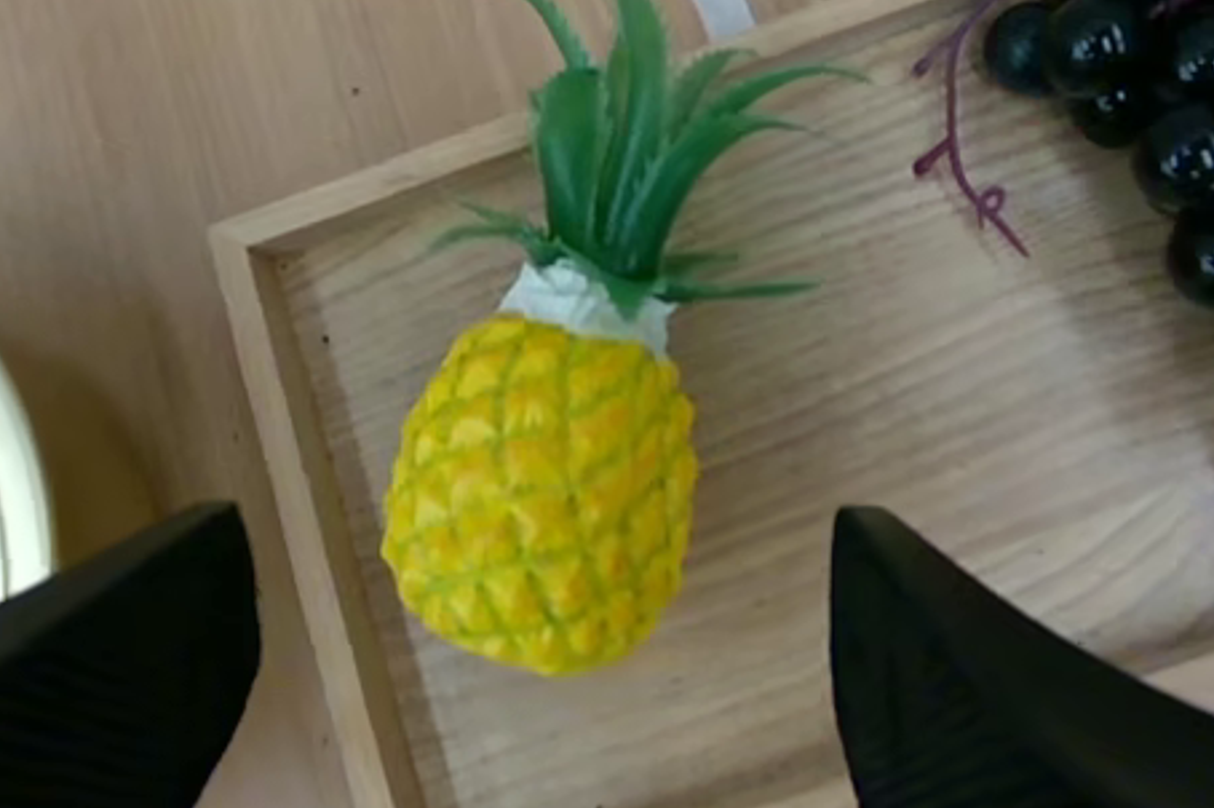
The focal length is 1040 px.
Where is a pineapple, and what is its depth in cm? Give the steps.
Position in the image: (546, 466)
Edges: (529, 670), (669, 51)
Size in the image = sqrt((669 - 529)^2 + (670 - 51)^2) = 635 px
Physical size: about 11.1 cm
Distance from the camera = focal length * physical size / size in the image = 1040 * 11.1 / 635 = 18.2 cm
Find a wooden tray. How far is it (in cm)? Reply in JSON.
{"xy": [1038, 408], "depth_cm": 22.2}
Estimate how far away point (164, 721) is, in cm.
9.6
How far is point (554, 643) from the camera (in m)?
0.17
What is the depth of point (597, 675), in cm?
22.2
